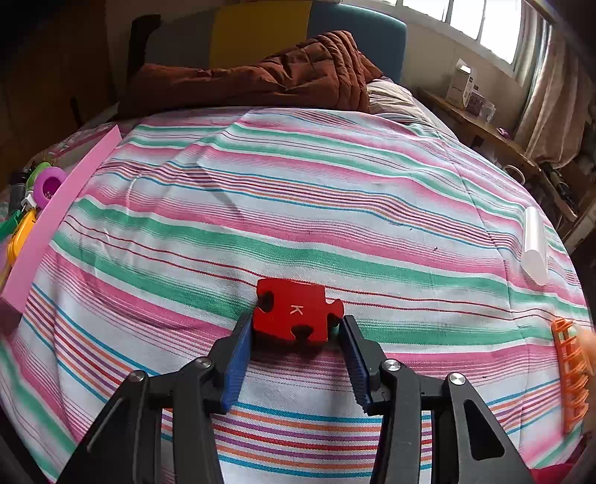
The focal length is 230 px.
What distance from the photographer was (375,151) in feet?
0.819

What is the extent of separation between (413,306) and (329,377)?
0.236ft

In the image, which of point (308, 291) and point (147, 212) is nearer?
point (308, 291)

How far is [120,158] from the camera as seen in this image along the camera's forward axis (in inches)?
8.13

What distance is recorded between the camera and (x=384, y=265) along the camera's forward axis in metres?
0.152

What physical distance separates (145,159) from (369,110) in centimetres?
39.7

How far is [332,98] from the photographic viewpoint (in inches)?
12.46

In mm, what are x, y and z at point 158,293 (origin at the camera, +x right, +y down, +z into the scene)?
(-86, 21, 123)

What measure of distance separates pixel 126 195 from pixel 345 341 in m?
0.221

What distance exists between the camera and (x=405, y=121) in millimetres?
348

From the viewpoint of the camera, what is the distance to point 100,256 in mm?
131

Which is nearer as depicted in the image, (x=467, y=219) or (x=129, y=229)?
(x=129, y=229)

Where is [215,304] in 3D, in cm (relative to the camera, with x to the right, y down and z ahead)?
(-4.7, 2.5, 12.4)

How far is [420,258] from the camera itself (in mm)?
158

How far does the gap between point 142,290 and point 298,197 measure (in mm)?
138

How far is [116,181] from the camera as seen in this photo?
0.182 metres

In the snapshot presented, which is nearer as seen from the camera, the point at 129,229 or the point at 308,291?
the point at 308,291
